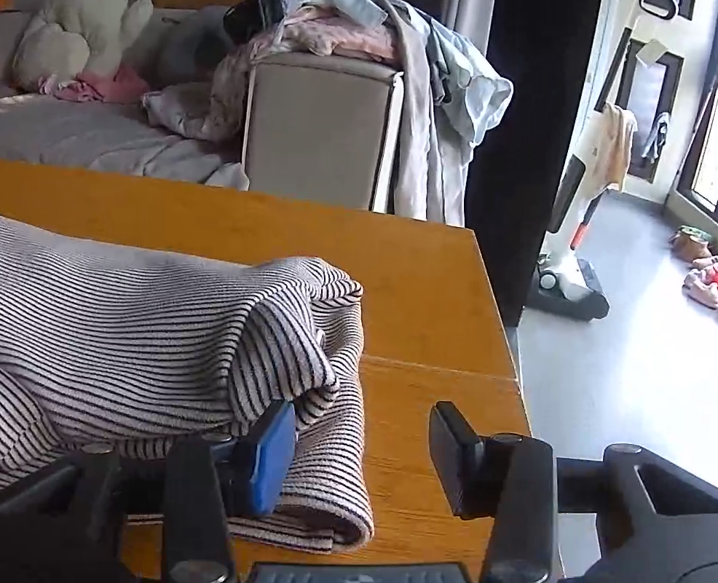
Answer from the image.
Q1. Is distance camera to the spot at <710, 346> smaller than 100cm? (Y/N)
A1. N

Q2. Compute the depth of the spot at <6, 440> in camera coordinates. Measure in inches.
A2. 6.6in

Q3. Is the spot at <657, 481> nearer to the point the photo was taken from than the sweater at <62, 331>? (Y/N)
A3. Y

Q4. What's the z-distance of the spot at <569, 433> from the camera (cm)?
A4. 113.3cm

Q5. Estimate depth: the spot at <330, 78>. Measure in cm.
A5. 80.6cm

